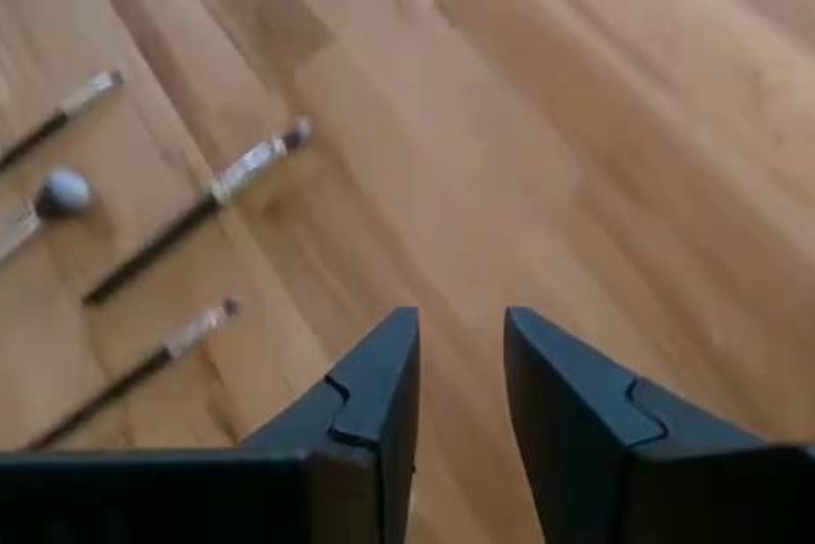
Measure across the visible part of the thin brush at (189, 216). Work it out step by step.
Real size ≈ 13.9 cm
Opposite edges: (83, 301), (309, 121)
Size in the image = sqrt((309 - 83)^2 + (301 - 121)^2) = 289 px
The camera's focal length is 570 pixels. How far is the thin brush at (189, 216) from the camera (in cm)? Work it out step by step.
Distance from the camera = focal length * real size / size in the image = 570 * 13.9 / 289 = 27.4 cm
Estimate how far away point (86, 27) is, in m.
0.325
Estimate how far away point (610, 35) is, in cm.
23.7
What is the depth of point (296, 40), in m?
0.280
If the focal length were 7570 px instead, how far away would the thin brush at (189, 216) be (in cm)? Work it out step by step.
Distance from the camera = focal length * real size / size in the image = 7570 * 13.9 / 289 = 364.1 cm
